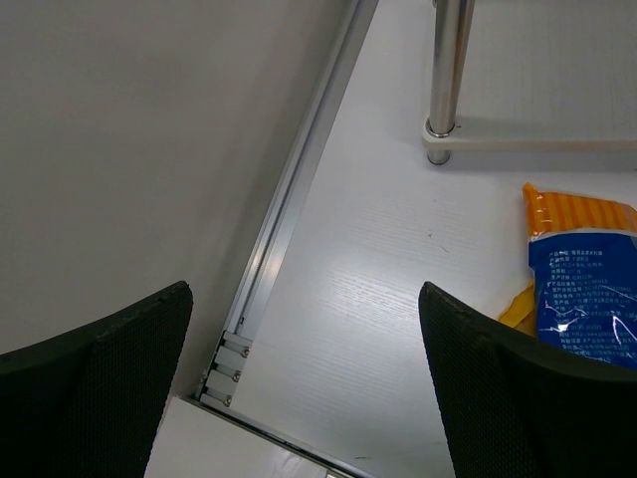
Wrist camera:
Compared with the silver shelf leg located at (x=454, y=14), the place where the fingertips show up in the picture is lower.
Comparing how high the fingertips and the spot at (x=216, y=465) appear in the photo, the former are higher.
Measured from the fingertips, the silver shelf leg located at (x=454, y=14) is 223 millimeters away.
